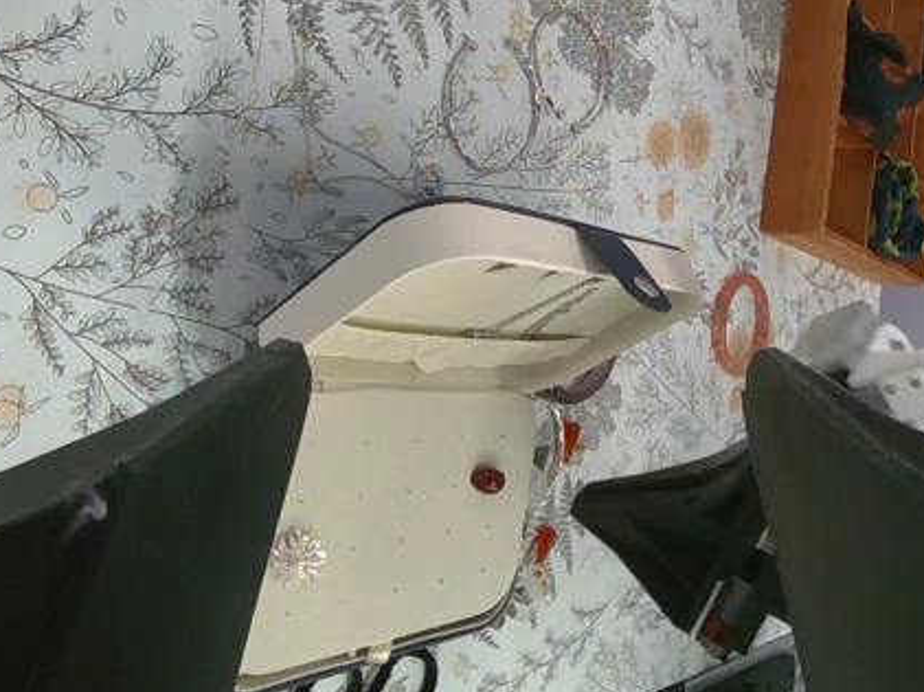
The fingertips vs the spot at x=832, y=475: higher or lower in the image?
higher
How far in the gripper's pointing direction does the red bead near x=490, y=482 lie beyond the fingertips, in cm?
8.4 cm
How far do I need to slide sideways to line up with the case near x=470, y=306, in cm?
2.0 cm left
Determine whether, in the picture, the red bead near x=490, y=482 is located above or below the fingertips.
below
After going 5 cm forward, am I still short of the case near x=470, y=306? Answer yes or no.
yes
